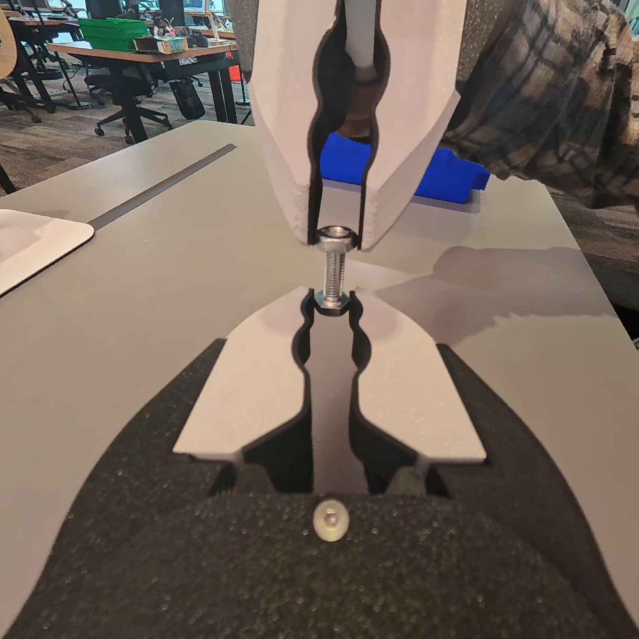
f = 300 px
Q1. Quick one: the grey table at (151, 304) nearer the lens than pixel (339, 468)?
[1] Yes
[2] No
A1. 2

Q2. Quick one: pixel (377, 322) nearer the lens than pixel (274, 240)?
[1] Yes
[2] No
A2. 1

Q3. Quick one: pixel (121, 78) nearer the lens than the nut at (334, 237)?
[1] No
[2] Yes
A3. 1

Q4. Quick one: pixel (449, 404) nearer the lens than pixel (244, 32)?
[1] No
[2] Yes
A4. 2

Q5. I need to know: is pixel (341, 366) over 10 centimetres from the camera?
[1] No
[2] Yes
A5. 2

